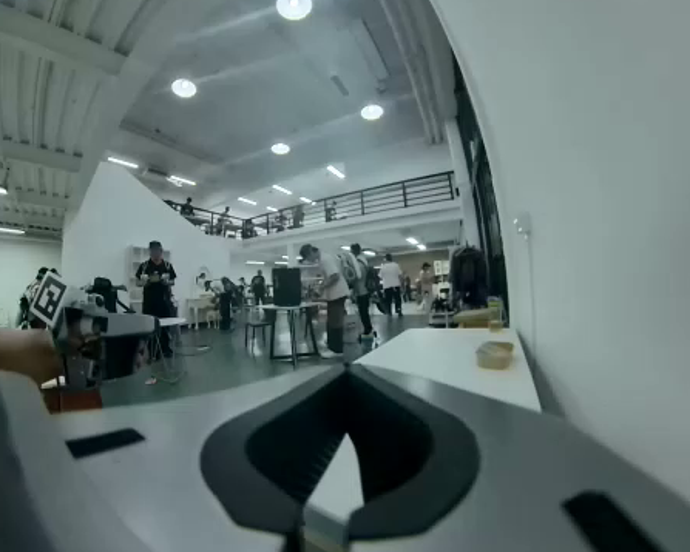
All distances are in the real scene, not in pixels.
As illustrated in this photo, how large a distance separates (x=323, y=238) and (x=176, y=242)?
13.817 ft

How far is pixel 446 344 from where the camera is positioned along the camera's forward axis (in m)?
1.045

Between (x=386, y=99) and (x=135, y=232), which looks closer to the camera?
(x=135, y=232)

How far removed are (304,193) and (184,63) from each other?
18.665 ft

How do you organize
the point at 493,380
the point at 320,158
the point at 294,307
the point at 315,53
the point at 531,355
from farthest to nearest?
1. the point at 320,158
2. the point at 315,53
3. the point at 294,307
4. the point at 531,355
5. the point at 493,380

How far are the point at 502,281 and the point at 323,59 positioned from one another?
5.559 m

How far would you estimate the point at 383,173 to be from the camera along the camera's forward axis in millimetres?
6880

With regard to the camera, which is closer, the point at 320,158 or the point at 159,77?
the point at 159,77

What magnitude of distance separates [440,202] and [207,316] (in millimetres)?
6674

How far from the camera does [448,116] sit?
174.44 inches

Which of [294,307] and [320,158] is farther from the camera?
[320,158]

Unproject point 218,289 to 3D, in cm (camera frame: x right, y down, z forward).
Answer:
(-307.1, 36.6, 531.1)

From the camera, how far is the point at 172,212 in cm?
506.0

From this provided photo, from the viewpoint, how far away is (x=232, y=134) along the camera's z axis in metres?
6.223

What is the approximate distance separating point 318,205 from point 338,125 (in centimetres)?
277.7

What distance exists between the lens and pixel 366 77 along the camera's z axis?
4299mm

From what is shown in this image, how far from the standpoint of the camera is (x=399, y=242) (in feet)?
23.580

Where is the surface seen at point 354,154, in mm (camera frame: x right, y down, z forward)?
(311, -4199, 7399)

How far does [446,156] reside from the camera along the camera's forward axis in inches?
230.39

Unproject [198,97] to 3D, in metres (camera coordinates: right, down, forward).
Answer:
(-4.000, -4.643, 4.568)

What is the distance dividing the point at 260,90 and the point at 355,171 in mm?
3929

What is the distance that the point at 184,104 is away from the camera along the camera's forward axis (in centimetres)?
468.3

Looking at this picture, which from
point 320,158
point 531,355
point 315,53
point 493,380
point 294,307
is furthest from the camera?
point 320,158
